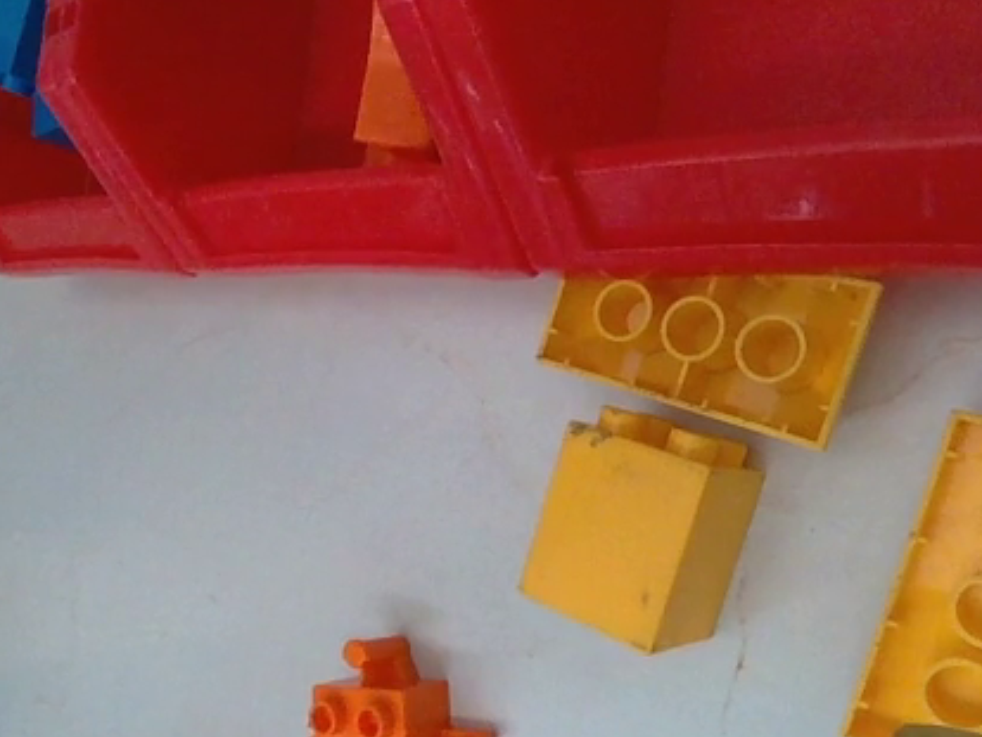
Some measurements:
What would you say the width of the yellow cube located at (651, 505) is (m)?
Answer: about 0.04 m
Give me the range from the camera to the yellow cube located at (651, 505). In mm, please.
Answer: about 178 mm
